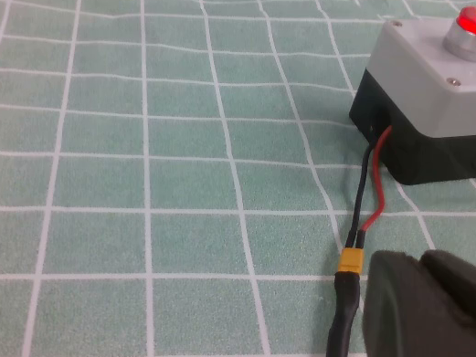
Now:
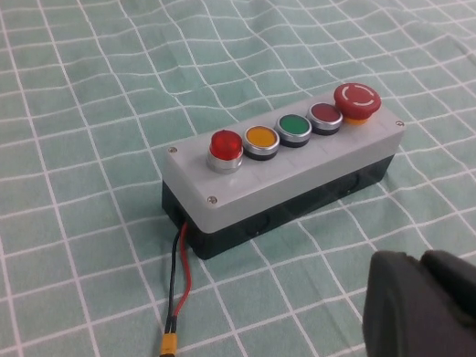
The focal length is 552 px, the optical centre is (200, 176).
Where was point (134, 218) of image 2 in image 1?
[312, 118]
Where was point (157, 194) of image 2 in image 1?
[344, 100]
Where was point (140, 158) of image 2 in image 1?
[326, 62]
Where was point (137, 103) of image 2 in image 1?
[330, 10]
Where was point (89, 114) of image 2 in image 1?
[270, 10]
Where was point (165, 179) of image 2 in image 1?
[373, 67]
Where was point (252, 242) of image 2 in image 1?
[473, 182]
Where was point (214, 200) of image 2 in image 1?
[456, 83]
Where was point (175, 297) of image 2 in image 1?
[362, 213]
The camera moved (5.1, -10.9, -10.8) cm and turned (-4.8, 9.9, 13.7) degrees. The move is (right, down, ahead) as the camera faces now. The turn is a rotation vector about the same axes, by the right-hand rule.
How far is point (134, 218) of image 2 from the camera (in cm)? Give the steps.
In image 1: (312, 118)
Lens distortion: small
Without the rotation = (312, 118) rotated by (4.8, -9.9, -13.7) degrees = (195, 59)
Disparity in y = 59 - 218 = -159 px
Pixels from centre = 59 - 176 = -117 px
Depth = (focal length * move down - pixels from centre * move ahead) / disparity = (552 * (-10.9) - (-117) * (-10.8)) / (-159) = (-6016.8 - 1263.6) / (-159) = -7280.4 / (-159) = 45.8 cm
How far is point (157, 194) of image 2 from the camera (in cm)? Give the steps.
In image 1: (344, 100)
Lens distortion: small
Without the rotation = (344, 100) rotated by (4.8, -9.9, -13.7) degrees = (221, 35)
Disparity in y = 35 - 194 = -159 px
Pixels from centre = 35 - 176 = -141 px
Depth = (focal length * move down - pixels from centre * move ahead) / disparity = (552 * (-10.9) - (-141) * (-10.8)) / (-159) = (-6016.8 - 1522.8) / (-159) = -7539.6 / (-159) = 47.4 cm
